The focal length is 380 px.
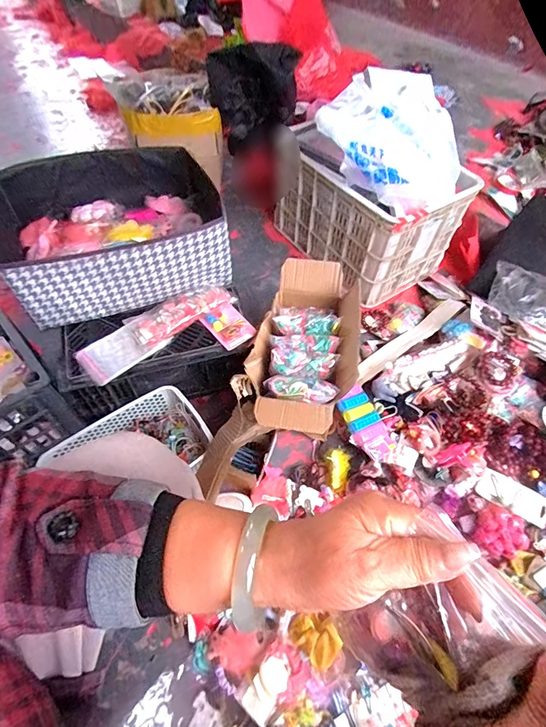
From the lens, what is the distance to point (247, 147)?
1.432 metres

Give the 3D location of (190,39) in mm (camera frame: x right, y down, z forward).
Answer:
(-379, -1497, 1746)

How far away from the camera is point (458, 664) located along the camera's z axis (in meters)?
0.201

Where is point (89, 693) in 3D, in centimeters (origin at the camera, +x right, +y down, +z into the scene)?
(-16.1, 29.1, 33.9)

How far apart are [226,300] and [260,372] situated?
178 mm

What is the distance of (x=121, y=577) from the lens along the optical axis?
0.236m

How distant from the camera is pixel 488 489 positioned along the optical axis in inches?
29.79

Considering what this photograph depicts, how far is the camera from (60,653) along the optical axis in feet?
1.068

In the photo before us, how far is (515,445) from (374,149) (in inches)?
28.96

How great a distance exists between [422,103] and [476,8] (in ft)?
4.519

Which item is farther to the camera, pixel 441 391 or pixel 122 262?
pixel 441 391

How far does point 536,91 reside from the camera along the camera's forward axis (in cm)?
155.3

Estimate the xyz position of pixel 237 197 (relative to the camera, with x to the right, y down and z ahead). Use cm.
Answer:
(-14.7, -68.7, 156.3)

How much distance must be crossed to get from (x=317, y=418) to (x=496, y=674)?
49.3 cm

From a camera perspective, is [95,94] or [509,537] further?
[95,94]

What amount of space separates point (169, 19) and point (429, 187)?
1.817 meters

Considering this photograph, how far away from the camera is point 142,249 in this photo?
2.252 feet

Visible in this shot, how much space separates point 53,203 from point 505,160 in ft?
4.591

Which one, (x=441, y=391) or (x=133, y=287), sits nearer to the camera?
(x=133, y=287)

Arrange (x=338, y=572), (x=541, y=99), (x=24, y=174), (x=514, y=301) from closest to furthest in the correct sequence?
(x=338, y=572), (x=24, y=174), (x=514, y=301), (x=541, y=99)

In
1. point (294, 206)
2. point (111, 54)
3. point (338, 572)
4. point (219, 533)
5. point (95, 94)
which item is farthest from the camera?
point (111, 54)

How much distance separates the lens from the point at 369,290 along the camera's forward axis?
1068 mm

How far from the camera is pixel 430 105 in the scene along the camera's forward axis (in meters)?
0.953
